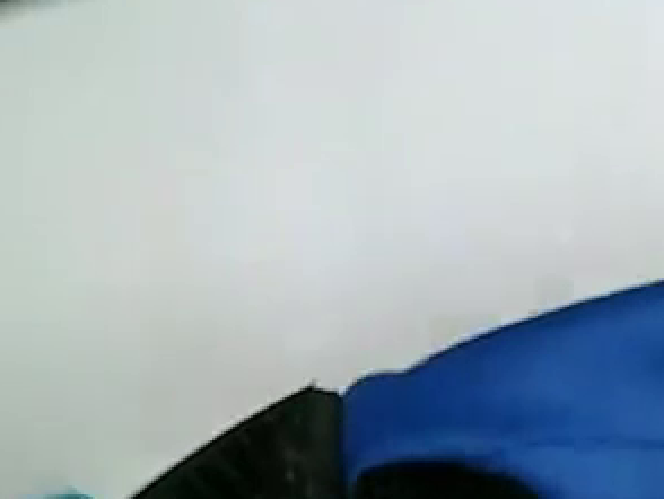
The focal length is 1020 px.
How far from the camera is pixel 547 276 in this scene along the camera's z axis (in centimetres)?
39.1

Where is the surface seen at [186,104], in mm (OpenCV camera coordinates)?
(-67, -67, 480)

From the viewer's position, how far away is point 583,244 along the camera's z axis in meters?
0.392

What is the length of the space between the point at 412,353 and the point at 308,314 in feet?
0.157

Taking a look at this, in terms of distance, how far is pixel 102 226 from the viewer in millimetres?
465

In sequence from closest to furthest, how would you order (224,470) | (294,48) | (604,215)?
1. (224,470)
2. (604,215)
3. (294,48)

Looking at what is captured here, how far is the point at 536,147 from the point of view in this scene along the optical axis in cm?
41.5

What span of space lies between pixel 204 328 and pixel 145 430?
47 millimetres

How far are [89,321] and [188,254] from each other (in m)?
0.052

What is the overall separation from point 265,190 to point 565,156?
0.425 ft

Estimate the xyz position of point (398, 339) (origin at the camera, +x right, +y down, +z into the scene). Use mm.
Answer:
(26, 36, 399)

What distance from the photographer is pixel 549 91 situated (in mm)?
425

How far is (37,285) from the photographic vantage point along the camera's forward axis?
46.3cm

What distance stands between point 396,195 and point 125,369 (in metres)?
0.135

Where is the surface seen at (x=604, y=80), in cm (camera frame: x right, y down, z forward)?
(11.3, -7.0, 41.9)

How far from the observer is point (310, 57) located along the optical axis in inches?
18.52

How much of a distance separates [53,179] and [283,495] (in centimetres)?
39.3

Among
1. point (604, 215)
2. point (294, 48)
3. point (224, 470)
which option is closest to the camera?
point (224, 470)

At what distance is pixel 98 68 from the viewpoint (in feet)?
1.662

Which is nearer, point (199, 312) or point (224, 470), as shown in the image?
point (224, 470)

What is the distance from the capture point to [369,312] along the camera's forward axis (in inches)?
16.07

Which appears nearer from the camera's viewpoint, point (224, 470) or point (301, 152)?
point (224, 470)
